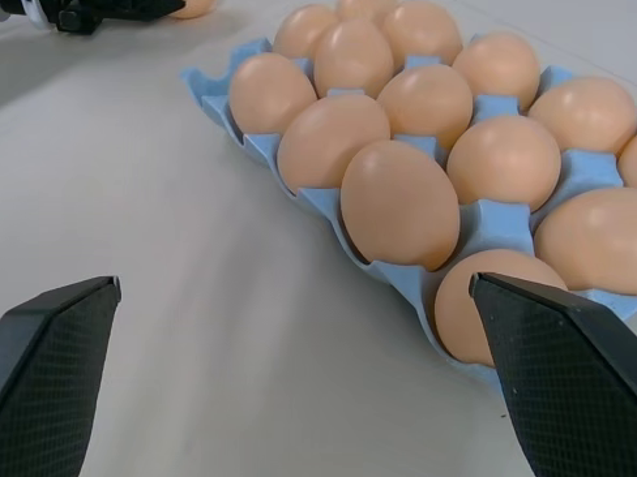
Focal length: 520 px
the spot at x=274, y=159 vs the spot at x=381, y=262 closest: The spot at x=381, y=262.
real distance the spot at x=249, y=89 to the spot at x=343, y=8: 0.106 m.
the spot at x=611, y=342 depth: 0.071 m.
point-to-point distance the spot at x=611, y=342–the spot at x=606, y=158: 0.159 m.
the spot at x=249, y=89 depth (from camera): 0.246 m.
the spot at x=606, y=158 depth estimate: 0.207 m.
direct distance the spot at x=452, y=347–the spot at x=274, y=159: 0.114 m.
